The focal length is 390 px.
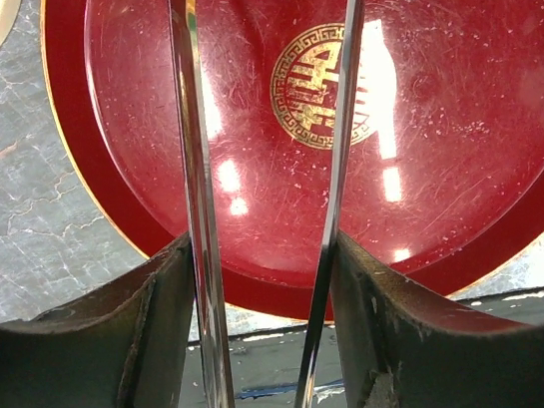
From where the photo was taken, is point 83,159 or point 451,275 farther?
point 451,275

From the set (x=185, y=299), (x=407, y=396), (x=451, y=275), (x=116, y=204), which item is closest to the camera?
(x=407, y=396)

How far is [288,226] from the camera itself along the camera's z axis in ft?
0.85

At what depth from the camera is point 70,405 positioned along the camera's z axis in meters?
0.06

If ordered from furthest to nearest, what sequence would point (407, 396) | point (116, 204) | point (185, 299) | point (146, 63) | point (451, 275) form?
point (451, 275), point (116, 204), point (146, 63), point (185, 299), point (407, 396)

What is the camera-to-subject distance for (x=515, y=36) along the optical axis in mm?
204

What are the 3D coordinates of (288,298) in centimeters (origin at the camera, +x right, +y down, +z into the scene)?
(1.2, 6.6, 27.5)

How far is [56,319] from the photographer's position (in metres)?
0.07

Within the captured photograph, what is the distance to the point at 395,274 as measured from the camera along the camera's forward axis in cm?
10.2

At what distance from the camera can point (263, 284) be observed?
278mm

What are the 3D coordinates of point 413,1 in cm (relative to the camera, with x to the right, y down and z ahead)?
(7.3, -10.4, 19.7)

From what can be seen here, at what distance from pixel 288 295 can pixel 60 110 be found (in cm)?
18.4

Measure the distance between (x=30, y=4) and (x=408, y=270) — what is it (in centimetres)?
28.3

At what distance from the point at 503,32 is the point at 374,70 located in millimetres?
69

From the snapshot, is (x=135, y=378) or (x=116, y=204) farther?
(x=116, y=204)

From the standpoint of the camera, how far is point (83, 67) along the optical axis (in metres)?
0.21

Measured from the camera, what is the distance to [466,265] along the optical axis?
25.6cm

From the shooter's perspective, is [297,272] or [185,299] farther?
[297,272]

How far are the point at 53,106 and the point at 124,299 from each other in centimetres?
16.2

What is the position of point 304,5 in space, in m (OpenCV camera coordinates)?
(0.017, -0.103, 0.200)

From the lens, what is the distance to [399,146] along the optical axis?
0.765 ft

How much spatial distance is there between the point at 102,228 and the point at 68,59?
116 mm

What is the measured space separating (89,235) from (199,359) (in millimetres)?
135
